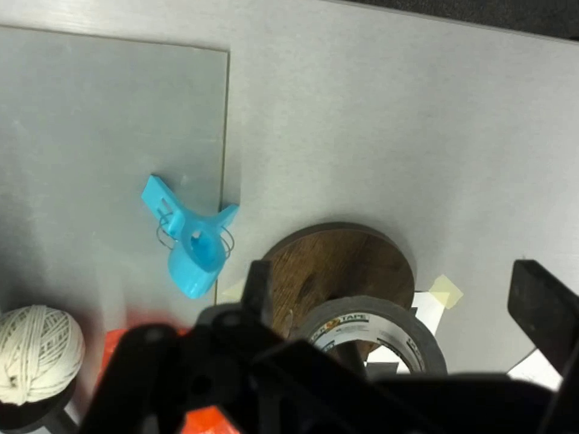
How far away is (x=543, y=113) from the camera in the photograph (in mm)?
383

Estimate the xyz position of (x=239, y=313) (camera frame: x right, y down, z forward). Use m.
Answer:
(-0.013, 0.026, 0.118)

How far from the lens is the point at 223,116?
1.131 ft

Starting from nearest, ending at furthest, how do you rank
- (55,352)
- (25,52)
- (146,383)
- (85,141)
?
(146,383) < (25,52) < (85,141) < (55,352)

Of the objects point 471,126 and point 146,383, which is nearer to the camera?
point 146,383

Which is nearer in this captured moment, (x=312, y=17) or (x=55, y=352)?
(x=312, y=17)

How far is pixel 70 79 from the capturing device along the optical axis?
0.319m

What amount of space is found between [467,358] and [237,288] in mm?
298

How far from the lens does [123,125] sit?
0.340 m

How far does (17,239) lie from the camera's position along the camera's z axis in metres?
0.373

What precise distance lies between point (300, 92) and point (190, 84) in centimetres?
8.3

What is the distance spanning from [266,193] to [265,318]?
0.850ft

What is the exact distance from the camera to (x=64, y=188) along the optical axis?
0.358 m

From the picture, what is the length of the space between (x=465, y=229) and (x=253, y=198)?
213 millimetres

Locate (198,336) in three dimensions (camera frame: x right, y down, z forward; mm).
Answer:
(-24, 31, 117)

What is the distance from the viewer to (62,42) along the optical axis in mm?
307

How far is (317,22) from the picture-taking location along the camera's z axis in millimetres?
323

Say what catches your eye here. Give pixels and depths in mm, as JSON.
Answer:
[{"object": "grey board", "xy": [67, 120], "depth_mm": 332}, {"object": "tape", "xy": [422, 334], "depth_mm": 274}, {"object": "twine ball", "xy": [27, 354], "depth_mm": 350}, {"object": "blue clamp", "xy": [197, 246], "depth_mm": 304}]
